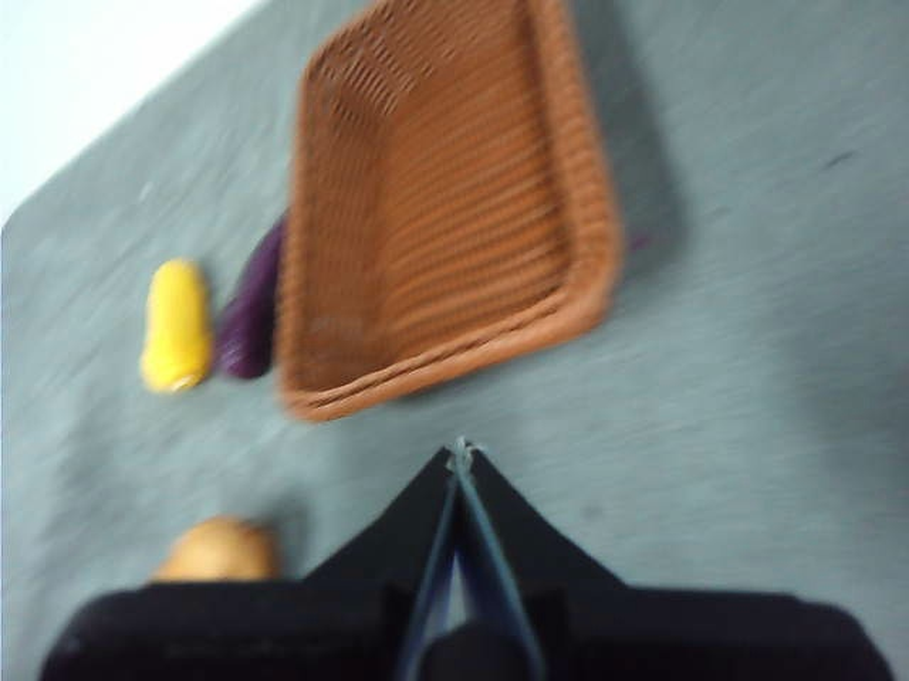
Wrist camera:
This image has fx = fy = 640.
Prompt: Suppose a half-photo thumbnail must exclude the dark purple eggplant. Which half, right or left, should it show?
Response: right

Prompt: Hit the dark purple eggplant from its right side, as seen in the image: would it move toward the picture's middle?
Response: no

